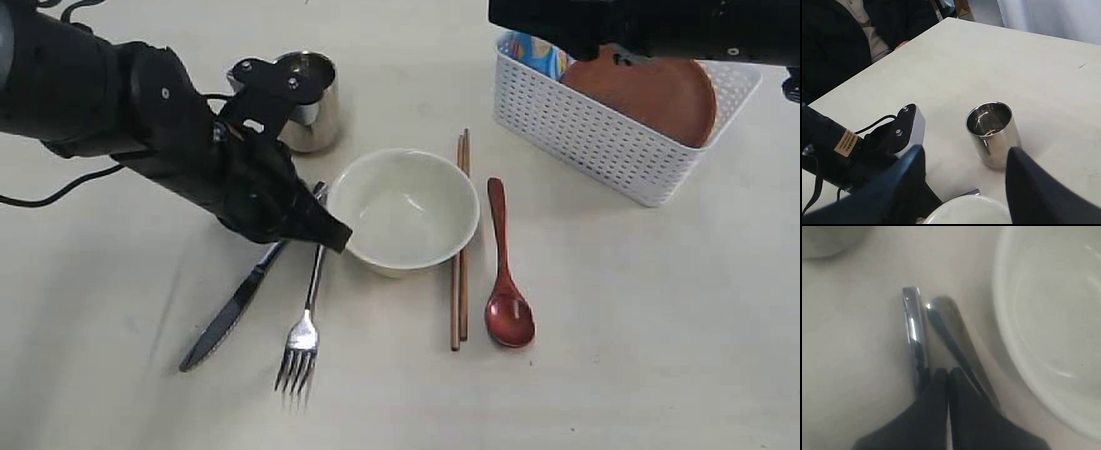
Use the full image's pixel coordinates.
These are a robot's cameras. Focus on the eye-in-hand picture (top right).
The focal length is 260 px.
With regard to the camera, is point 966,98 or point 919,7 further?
point 919,7

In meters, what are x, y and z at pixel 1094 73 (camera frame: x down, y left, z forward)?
(-0.069, -0.253, 0.457)

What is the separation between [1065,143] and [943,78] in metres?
0.334

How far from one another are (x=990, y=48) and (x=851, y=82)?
1.404ft

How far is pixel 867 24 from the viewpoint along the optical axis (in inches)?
41.27

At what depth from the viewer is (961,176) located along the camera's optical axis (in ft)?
1.329

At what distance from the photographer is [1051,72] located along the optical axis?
0.501 meters

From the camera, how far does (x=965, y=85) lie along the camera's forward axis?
1.881 ft

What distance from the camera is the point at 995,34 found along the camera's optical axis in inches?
27.26

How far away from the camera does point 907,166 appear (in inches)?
3.73

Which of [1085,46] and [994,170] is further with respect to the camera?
[1085,46]

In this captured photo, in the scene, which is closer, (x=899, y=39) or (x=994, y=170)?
(x=994, y=170)

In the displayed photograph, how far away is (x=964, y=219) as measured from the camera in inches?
12.49

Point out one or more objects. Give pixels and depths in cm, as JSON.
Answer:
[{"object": "curtain", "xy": [1066, 2], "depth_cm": 78.5}, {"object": "person", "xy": [843, 24], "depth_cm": 100.6}]

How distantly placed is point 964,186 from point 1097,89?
0.267 meters

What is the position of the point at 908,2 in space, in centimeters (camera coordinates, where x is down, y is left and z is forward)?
(-47.6, 18.5, 113.3)

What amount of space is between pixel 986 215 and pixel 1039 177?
24.2cm

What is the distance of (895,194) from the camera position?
0.076m
